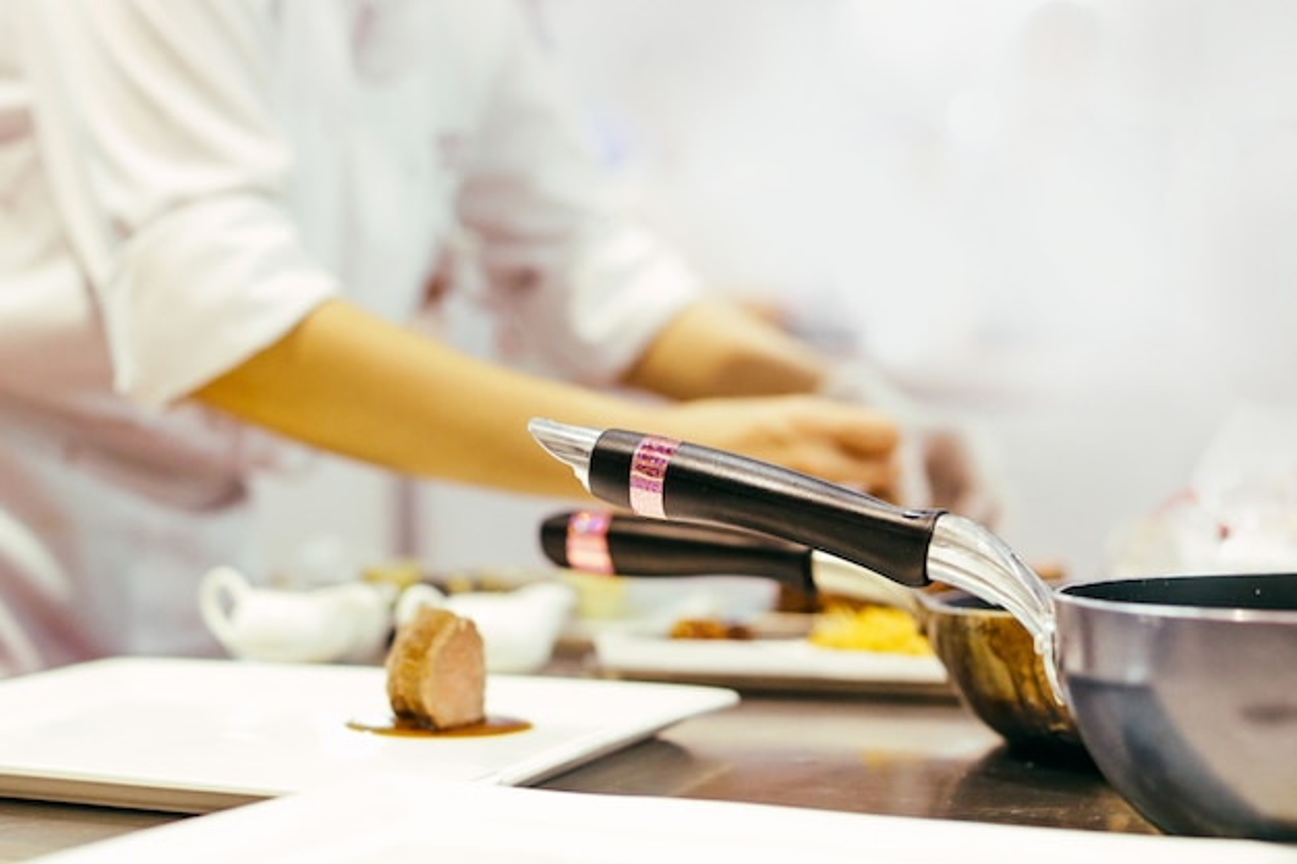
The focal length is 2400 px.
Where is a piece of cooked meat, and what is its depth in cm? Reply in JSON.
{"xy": [438, 670], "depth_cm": 105.4}
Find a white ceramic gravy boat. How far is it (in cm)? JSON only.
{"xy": [297, 620], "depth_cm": 133.7}
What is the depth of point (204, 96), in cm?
147.1
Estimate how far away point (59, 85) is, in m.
1.475
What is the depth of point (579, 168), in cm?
196.5
